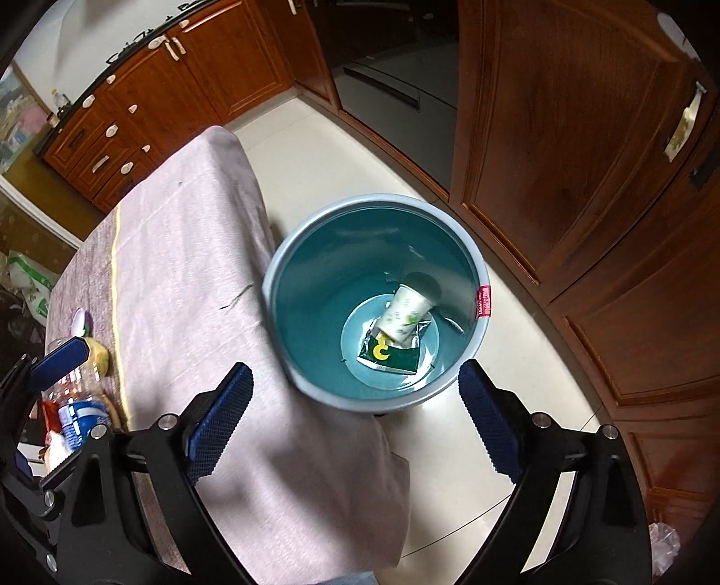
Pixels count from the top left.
depth to point [286, 495]: 15.9 cm
distance between point [526, 365] and point [286, 495]: 63.3 cm
depth to point [310, 270]: 35.6 cm
